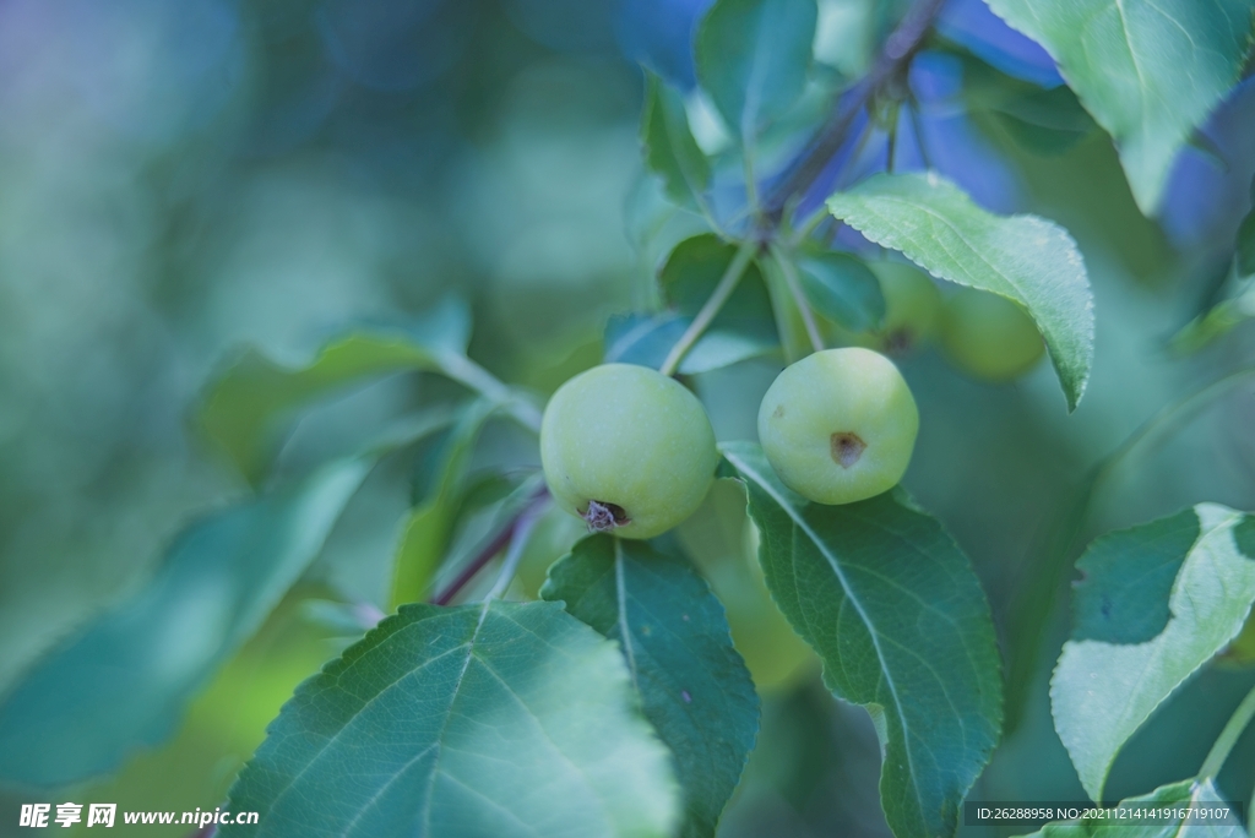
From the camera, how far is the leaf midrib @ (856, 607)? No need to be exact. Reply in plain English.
Close to 15cm.
